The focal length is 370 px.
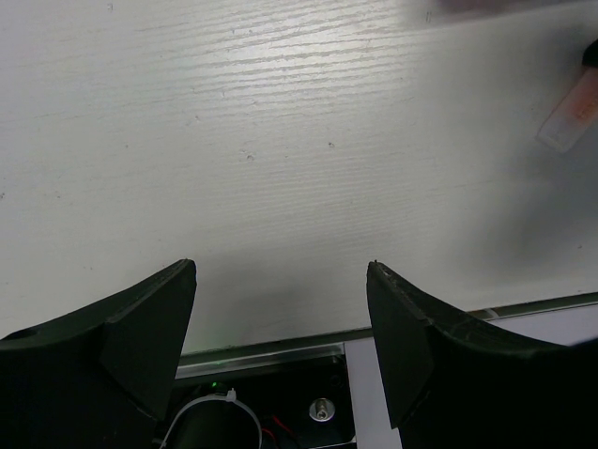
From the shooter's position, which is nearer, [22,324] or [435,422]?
[435,422]

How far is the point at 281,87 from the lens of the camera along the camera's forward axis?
236 mm

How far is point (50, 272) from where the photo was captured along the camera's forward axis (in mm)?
255

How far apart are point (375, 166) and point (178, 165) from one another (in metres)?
0.131

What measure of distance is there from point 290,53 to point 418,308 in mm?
192

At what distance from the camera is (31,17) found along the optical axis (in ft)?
0.730

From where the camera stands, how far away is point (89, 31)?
0.739 ft

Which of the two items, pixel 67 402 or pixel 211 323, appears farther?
pixel 211 323

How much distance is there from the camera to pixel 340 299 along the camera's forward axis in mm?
266

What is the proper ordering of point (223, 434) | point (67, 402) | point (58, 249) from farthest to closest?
point (58, 249) > point (223, 434) > point (67, 402)

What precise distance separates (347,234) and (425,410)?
17.8cm

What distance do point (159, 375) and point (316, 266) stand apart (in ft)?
0.526

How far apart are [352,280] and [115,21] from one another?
22.8cm

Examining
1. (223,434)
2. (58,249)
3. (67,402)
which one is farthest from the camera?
(58,249)

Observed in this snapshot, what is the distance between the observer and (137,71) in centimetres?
23.1

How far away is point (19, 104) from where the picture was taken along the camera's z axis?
0.761ft

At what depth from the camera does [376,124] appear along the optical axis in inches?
9.54

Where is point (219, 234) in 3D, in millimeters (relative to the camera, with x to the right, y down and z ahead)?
(-55, 7, 253)

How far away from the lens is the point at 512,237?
261mm

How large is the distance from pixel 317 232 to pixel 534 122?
16.1 cm

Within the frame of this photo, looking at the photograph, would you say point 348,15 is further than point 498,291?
No

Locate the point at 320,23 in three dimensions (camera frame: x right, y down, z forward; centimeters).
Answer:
(1.3, -12.5, 22.9)

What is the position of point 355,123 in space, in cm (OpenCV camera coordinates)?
(3.7, -6.6, 24.2)
